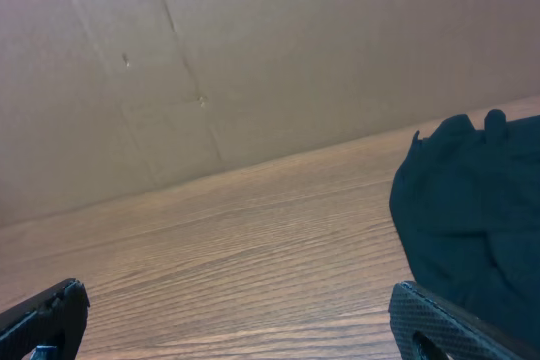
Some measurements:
The side-to-side move that centers the gripper on the cloth at 475,198 is 26 cm right.
